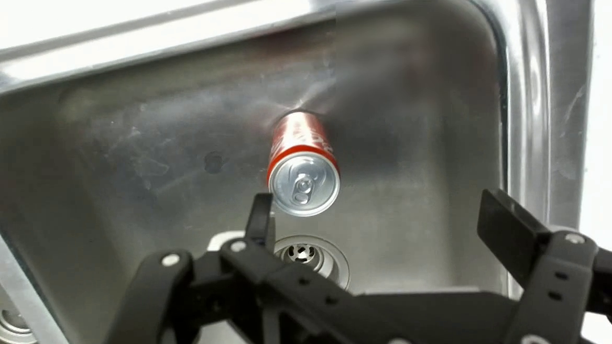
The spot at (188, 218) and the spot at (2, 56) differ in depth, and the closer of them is the spot at (2, 56).
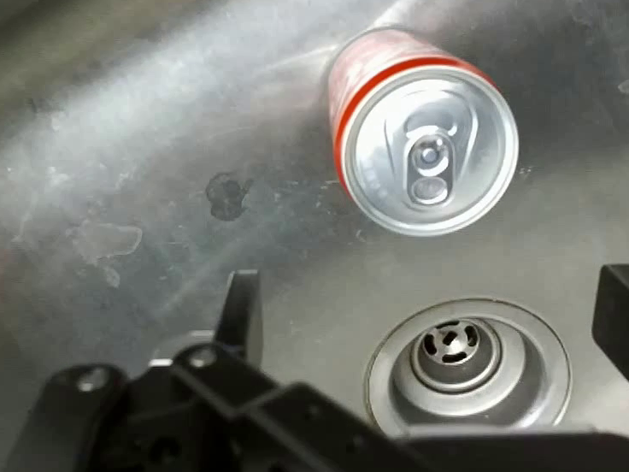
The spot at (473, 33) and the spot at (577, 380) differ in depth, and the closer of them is the spot at (473, 33).
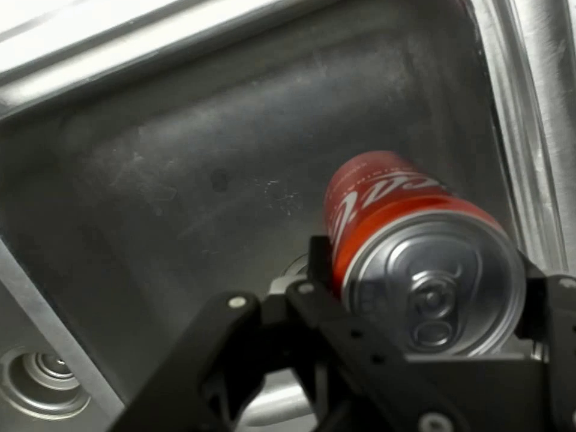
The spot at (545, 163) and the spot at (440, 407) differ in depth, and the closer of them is the spot at (440, 407).
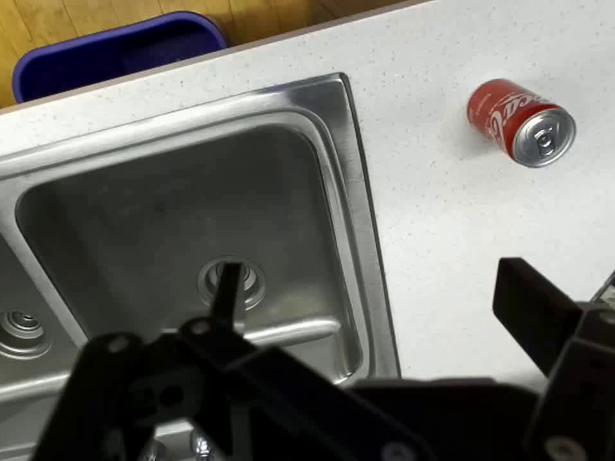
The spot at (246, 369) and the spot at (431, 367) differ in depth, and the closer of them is the spot at (246, 369).
